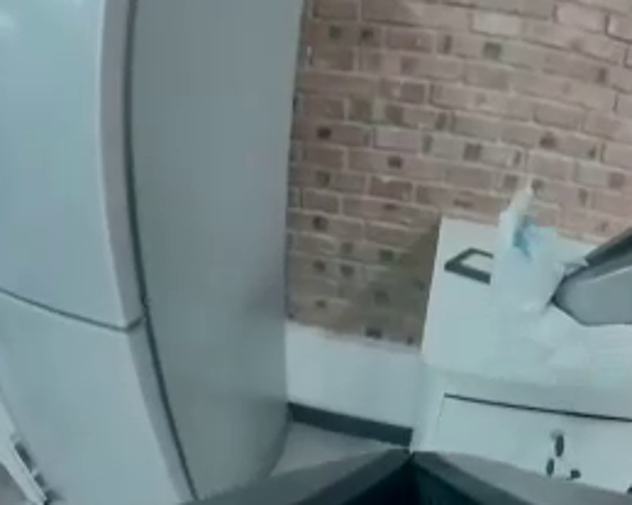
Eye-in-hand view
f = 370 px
240 centimeters: is the spot at pixel column 345, row 296 farther than that from the camera?
Nope.

Please estimate how far the spot at pixel column 438, row 113 lies from the spot at pixel column 569, row 303.
75.8 centimeters.

depth of the wrapper at column 528, row 250
13.6 centimeters.

Which of the spot at pixel column 103, row 193 and the spot at pixel column 76, row 406 is the camera farther from?
The spot at pixel column 76, row 406.

Need the farther of the spot at pixel column 569, row 303 and the spot at pixel column 294, row 276 from the camera.
The spot at pixel column 294, row 276.

Need the farther of the spot at pixel column 525, row 352 and the spot at pixel column 438, row 113 from the camera.
The spot at pixel column 438, row 113.

The wrapper at column 528, row 250 to the spot at pixel column 345, row 296, how far?
89.0 centimeters.

Kindly provide the distance between the spot at pixel column 103, row 193 and the spot at pixel column 525, row 352.
49.3 centimeters.

